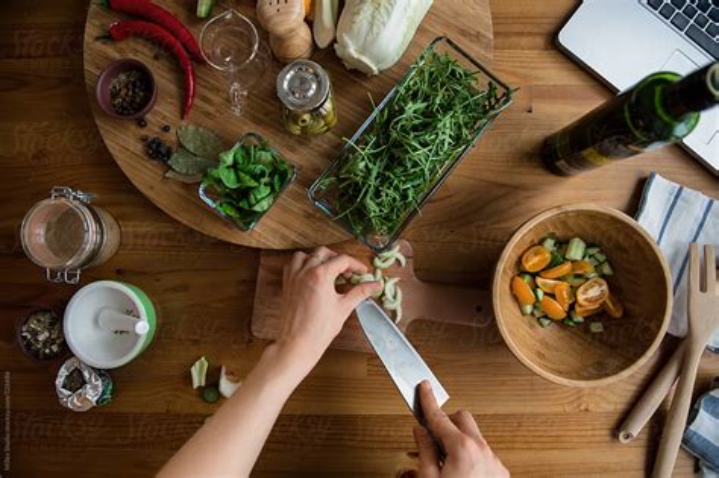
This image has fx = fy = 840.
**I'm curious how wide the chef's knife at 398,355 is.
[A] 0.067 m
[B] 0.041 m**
B

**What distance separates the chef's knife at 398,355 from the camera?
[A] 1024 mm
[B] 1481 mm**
A

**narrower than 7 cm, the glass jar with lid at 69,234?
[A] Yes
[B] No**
B

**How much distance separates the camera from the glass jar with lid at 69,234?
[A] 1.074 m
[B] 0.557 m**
A

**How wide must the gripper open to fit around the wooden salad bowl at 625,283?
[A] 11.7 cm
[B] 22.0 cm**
B

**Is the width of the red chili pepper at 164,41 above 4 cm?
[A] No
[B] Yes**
A

